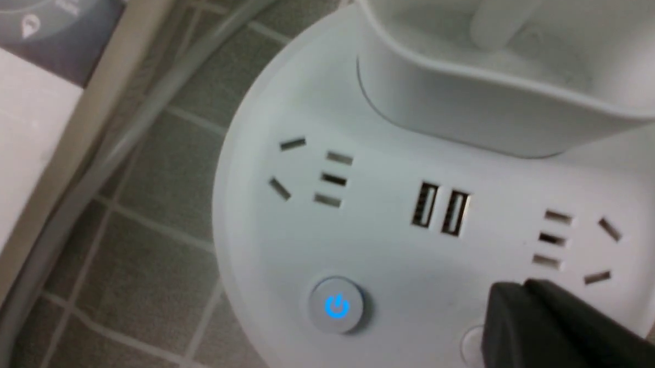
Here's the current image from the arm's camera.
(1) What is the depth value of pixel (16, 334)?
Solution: 6.7 in
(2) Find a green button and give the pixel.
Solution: No green button visible
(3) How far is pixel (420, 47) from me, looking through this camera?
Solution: 5.7 in
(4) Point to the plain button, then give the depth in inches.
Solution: (472, 343), 5.5 in
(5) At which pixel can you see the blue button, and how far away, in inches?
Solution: (336, 306), 5.5 in
